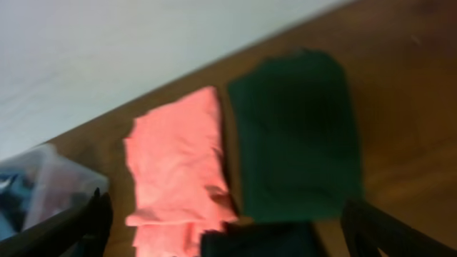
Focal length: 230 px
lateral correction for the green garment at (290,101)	right
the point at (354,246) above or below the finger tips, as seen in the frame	below
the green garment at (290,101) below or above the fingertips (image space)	above
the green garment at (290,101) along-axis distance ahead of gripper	25 centimetres
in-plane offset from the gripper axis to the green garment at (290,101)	9 centimetres right, then 3 centimetres down
